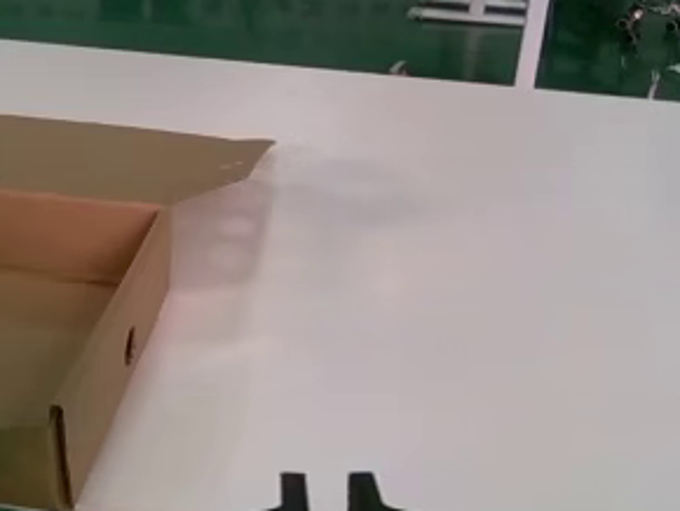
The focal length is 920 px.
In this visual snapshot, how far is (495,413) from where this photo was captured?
0.483 metres

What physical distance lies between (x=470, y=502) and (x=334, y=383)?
0.101 metres

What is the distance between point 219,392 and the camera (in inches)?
18.96

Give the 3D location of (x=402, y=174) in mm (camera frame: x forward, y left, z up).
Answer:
(716, -47, 64)

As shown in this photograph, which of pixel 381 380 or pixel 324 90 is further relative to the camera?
pixel 324 90

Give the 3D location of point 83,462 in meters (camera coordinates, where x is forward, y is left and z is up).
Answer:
(0.405, 0.113, -0.091)

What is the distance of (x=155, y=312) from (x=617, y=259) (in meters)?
0.311

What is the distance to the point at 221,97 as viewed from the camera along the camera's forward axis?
841mm

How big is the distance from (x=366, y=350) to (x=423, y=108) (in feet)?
1.194

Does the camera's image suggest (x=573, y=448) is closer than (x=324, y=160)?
Yes

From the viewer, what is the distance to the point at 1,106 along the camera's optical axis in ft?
2.610

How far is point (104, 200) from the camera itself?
54.6cm

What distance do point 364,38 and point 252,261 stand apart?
3138 millimetres

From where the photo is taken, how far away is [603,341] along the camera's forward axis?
0.547 metres

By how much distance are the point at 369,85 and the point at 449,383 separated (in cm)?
44.6

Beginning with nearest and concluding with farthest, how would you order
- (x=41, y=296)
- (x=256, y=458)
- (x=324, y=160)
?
(x=256, y=458), (x=41, y=296), (x=324, y=160)

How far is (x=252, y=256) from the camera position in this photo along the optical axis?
0.602 m

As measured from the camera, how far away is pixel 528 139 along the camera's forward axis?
78.6cm

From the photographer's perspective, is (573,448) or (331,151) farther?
(331,151)

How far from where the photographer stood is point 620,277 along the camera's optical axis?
60.9cm

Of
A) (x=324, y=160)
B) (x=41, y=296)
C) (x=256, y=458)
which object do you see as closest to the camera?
(x=256, y=458)

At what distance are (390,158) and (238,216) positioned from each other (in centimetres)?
15.3

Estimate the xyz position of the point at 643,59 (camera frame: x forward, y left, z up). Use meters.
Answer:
(3.744, -1.223, 0.796)
